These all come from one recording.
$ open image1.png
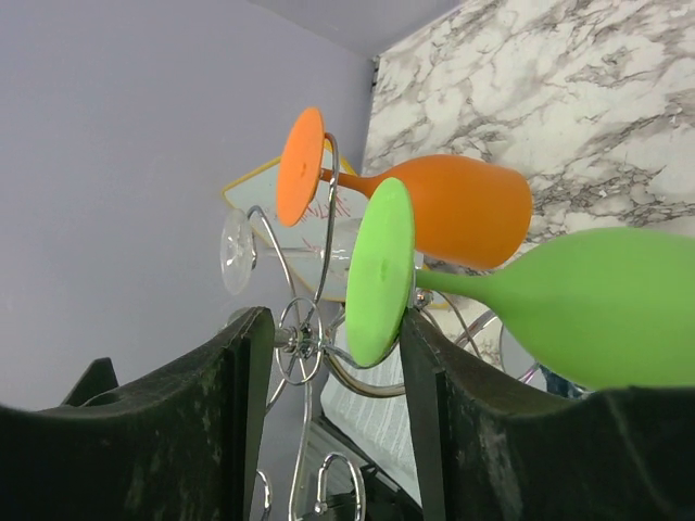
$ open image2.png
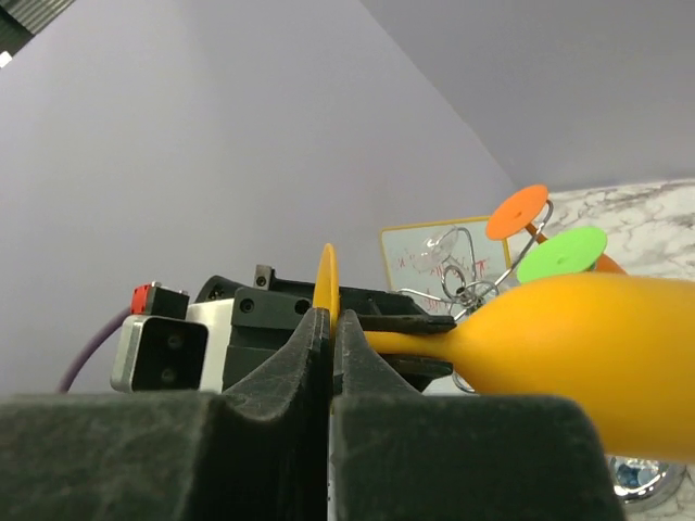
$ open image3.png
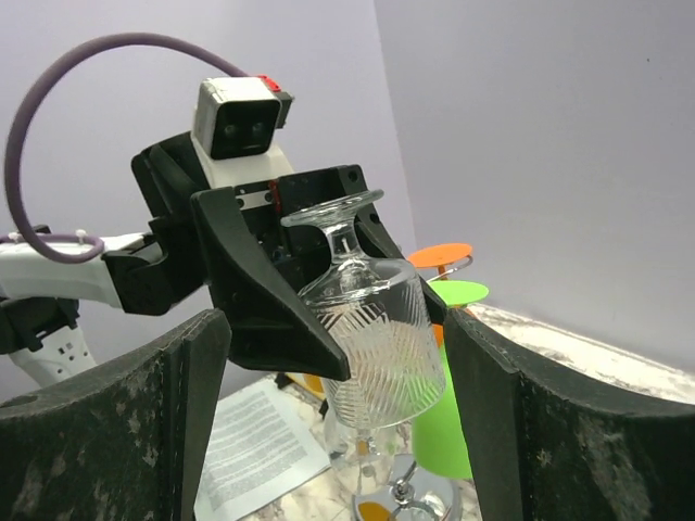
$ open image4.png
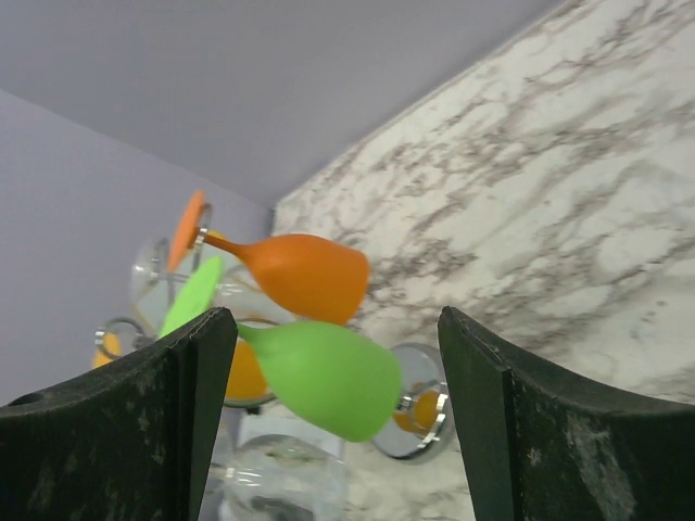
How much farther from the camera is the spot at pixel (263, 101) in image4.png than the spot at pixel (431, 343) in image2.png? 61.1 cm
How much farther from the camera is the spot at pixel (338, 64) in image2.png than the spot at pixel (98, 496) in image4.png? 79.6 cm
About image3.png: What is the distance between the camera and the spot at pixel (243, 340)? 23.7 cm
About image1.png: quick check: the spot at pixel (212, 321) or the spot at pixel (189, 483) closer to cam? the spot at pixel (189, 483)
